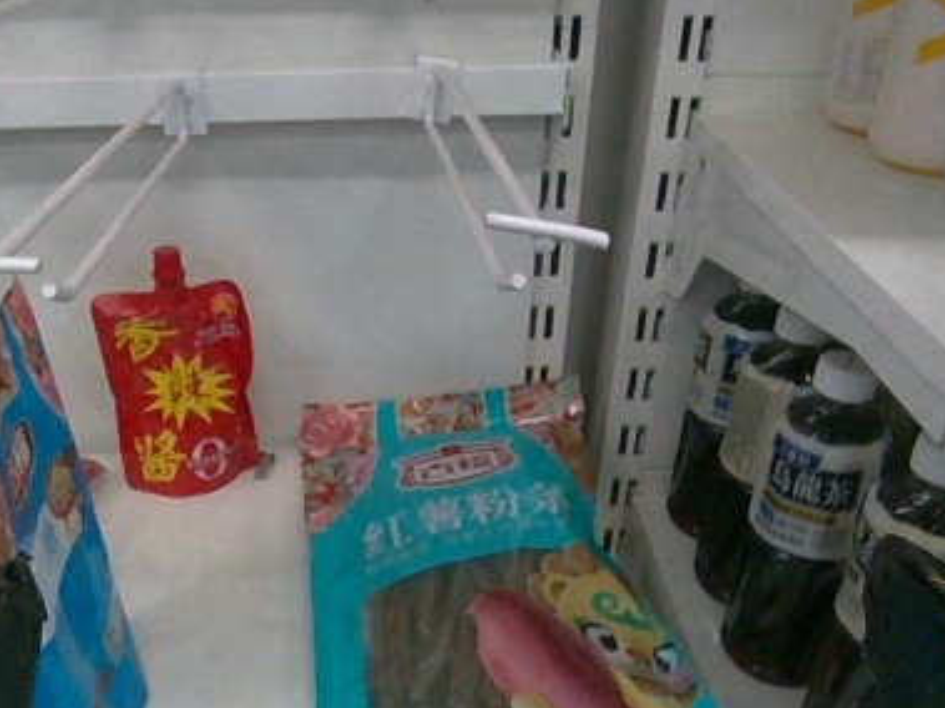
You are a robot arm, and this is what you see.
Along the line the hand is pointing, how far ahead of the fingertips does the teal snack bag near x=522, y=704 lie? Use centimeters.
Looks like 25.4 centimeters.
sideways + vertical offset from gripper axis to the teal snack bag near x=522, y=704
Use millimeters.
It's 73 millimeters to the right and 304 millimeters down in the gripper's frame.
